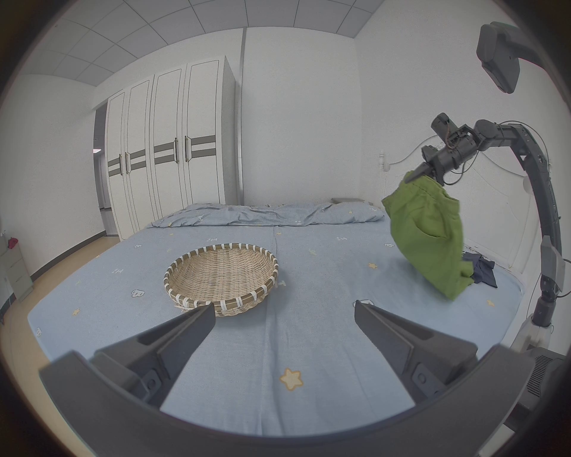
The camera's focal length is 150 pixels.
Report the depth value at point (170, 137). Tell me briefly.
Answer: The z-distance from the camera to point (170, 137) is 1111 millimetres.
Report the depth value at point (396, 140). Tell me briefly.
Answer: The z-distance from the camera to point (396, 140) is 1079 millimetres.
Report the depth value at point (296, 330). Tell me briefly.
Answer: The z-distance from the camera to point (296, 330) is 270 millimetres.
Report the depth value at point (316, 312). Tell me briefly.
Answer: The z-distance from the camera to point (316, 312) is 313 millimetres.
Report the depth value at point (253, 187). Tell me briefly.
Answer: The z-distance from the camera to point (253, 187) is 1844 millimetres.
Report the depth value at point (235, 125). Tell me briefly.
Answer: The z-distance from the camera to point (235, 125) is 1551 millimetres.
